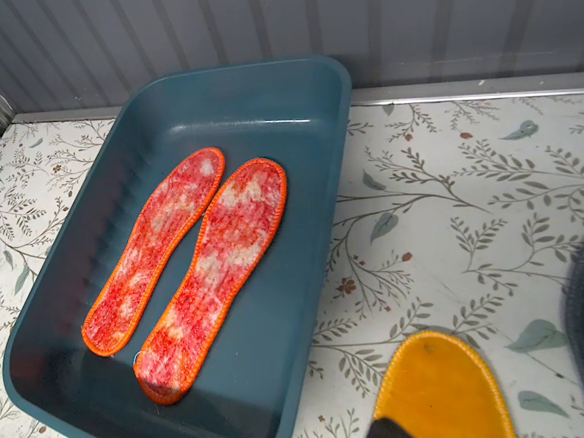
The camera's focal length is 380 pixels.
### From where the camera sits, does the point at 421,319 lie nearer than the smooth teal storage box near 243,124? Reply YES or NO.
YES

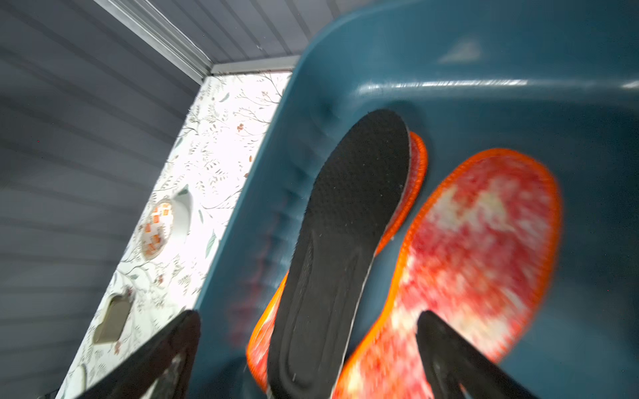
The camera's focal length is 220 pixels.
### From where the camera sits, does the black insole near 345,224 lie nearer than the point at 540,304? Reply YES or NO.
NO

